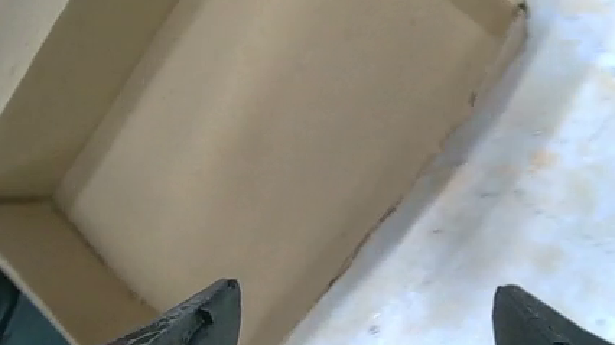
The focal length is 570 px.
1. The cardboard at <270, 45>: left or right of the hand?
Left
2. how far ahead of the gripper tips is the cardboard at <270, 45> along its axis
20.5 cm
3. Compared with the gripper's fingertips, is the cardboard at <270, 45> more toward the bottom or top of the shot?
Top
